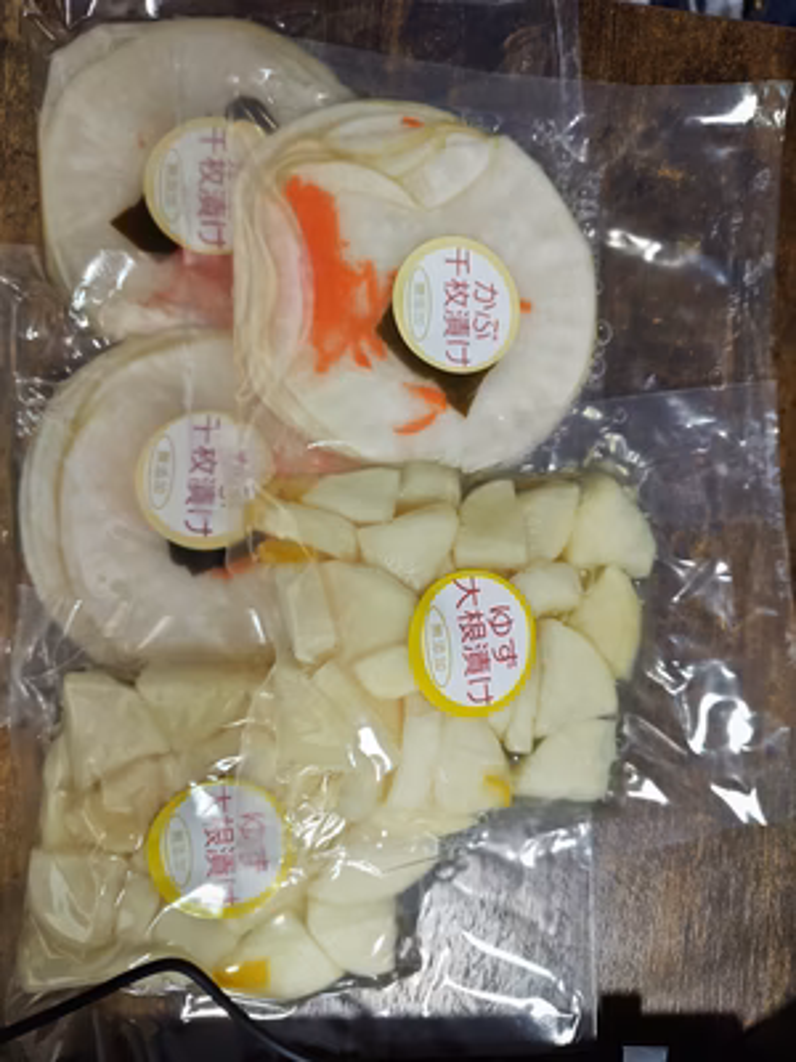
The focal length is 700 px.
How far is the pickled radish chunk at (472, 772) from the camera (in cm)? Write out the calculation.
Opposite edges: (471, 718), (471, 815)
Real span ≈ 3.3 cm
Span in pixels = 815 - 718 = 97 px
Distance from the camera = focal length * real span / span in pixels = 700 * 3.3 / 97 = 23.8 cm
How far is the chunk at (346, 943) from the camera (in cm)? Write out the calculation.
Opposite edges: (307, 927), (396, 928)
Real span ≈ 3.2 cm
Span in pixels = sqrt((396 - 307)^2 + (928 - 927)^2) = 89 px
Distance from the camera = focal length * real span / span in pixels = 700 * 3.2 / 89 = 25.2 cm
